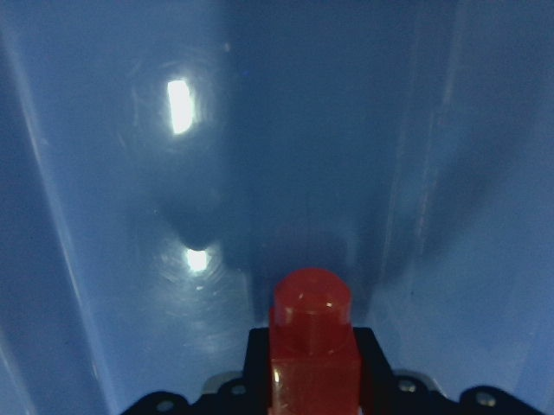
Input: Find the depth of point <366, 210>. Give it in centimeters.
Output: 15.0
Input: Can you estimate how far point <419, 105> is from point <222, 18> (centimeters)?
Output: 6.9
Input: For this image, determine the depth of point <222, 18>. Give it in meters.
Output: 0.116
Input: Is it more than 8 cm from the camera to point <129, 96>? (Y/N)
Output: Y
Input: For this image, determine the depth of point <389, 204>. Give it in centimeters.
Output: 15.0
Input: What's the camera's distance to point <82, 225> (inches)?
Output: 5.5
